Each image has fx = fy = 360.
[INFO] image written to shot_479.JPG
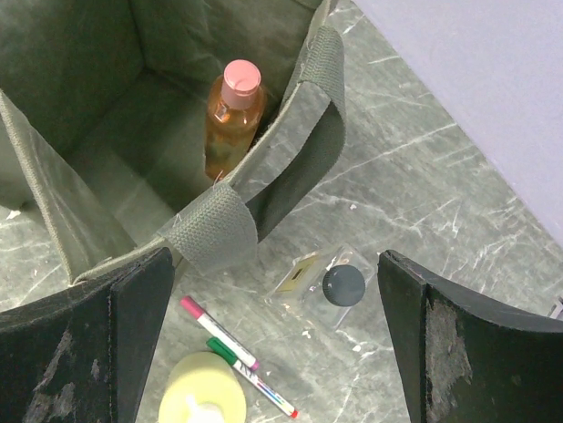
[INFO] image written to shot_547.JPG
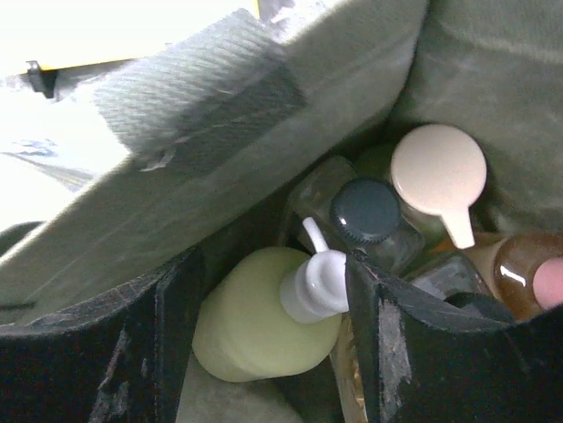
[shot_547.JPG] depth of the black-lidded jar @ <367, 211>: 183 mm
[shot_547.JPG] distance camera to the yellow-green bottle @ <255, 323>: 193 mm
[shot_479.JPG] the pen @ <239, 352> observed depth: 433 mm
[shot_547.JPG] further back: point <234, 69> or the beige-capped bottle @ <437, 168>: the beige-capped bottle @ <437, 168>
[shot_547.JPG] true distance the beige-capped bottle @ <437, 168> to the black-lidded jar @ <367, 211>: 42 mm
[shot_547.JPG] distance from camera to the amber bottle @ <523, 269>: 181 mm
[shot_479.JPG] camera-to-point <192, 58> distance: 423 mm
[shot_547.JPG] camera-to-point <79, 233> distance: 93 mm
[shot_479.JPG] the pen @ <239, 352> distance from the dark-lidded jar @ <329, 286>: 194 mm
